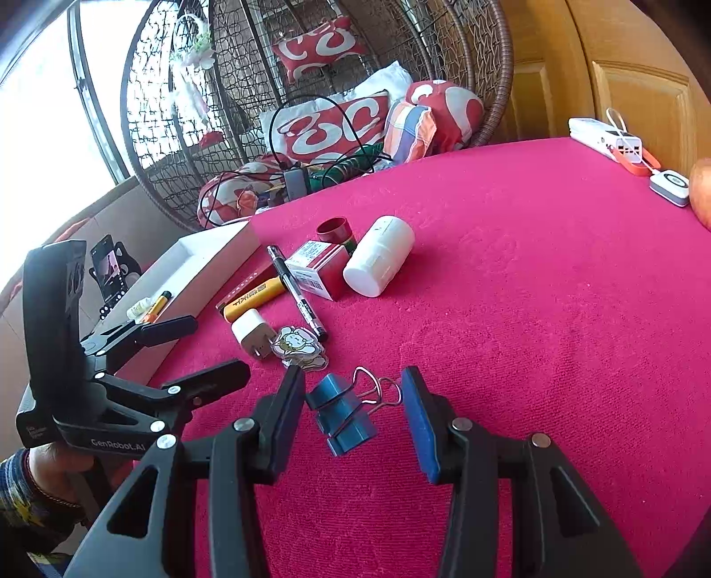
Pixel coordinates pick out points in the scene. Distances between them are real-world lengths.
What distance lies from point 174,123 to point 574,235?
1.00 m

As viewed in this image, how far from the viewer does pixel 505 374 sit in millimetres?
121

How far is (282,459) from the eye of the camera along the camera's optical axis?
0.07m

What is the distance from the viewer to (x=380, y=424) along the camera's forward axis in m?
0.13

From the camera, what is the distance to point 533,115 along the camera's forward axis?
0.45 metres

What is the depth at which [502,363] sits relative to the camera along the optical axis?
126 mm

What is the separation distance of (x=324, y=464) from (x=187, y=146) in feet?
3.07

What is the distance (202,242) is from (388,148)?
0.46 metres

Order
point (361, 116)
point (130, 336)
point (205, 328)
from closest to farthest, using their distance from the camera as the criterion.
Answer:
point (130, 336)
point (205, 328)
point (361, 116)

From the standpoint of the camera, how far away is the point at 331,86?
2.685 feet

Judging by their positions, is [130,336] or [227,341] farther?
[227,341]

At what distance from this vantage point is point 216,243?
16.62 inches

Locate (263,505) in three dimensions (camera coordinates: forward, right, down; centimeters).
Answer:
(11.2, -4.8, 11.1)

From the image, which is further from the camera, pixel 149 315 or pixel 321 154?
pixel 321 154

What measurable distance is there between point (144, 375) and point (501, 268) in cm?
35.3

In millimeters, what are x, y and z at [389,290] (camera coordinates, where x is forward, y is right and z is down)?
(203, 27, -8)

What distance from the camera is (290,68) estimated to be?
28.24 inches
